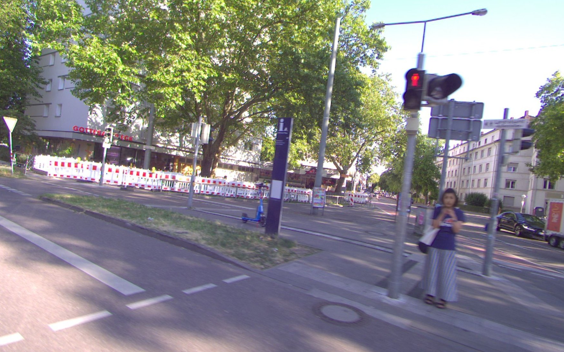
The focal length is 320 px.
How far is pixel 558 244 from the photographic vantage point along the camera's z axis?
1511 cm

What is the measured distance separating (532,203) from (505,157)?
12459 mm

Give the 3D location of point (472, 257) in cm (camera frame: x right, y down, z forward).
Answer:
(544, 226, 899)

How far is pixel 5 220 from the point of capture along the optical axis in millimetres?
6981

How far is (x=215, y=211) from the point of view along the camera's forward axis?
1277 centimetres

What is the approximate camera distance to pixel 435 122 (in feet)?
33.2

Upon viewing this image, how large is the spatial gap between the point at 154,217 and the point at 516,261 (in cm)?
1102

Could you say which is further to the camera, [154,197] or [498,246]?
[154,197]

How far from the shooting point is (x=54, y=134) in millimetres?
29355

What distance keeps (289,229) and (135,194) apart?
10986mm

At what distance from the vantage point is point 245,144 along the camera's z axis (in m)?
48.0

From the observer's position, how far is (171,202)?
14994 millimetres

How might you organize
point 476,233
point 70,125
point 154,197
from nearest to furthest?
point 154,197 < point 476,233 < point 70,125

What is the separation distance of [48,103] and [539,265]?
43409 millimetres

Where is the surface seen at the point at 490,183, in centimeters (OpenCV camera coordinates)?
(3997, 147, 6025)

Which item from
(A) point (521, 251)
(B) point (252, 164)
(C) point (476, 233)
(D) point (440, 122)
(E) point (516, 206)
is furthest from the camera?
(E) point (516, 206)

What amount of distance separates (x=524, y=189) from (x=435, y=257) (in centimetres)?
6632

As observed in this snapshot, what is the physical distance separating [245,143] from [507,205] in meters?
49.9

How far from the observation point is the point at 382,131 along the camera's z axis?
136 feet

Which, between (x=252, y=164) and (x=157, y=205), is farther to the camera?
(x=252, y=164)

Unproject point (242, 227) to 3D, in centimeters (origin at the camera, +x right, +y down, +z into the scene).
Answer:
(-118, 146, 936)

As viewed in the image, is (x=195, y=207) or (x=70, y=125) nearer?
(x=195, y=207)

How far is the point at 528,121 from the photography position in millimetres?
6460
